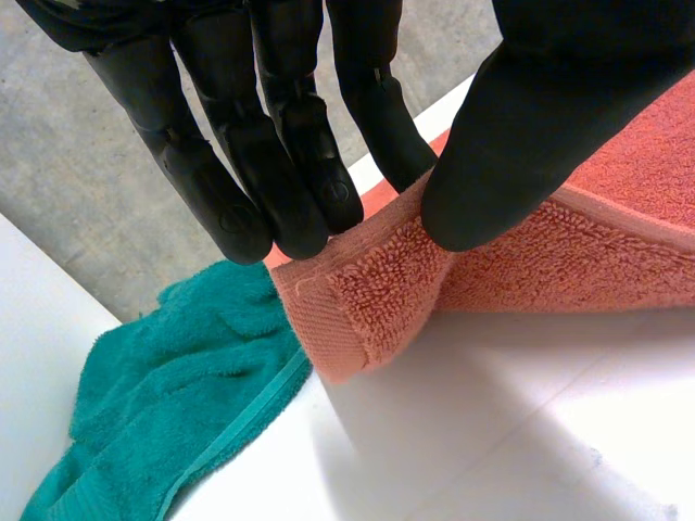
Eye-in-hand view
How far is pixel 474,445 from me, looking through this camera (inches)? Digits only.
6.7

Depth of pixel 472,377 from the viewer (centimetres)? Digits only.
19.5

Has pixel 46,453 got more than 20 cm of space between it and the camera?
Yes.

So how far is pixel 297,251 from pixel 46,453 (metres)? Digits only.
0.364

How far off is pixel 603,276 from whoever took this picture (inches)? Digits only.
6.5

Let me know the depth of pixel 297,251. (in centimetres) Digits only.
12.1

